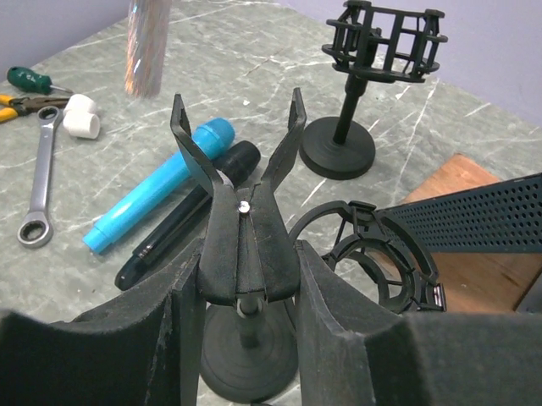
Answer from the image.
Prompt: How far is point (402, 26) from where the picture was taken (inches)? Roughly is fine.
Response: Somewhere near 13 in.

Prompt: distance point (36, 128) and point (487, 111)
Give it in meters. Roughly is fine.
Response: It comes to 0.70 m.

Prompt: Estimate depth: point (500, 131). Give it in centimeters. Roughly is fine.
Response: Approximately 57 cm.

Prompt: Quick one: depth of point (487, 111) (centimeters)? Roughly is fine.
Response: Its depth is about 60 cm.

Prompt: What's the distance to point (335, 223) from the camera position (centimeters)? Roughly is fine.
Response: Roughly 47 cm from the viewpoint.

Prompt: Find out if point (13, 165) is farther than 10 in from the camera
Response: yes

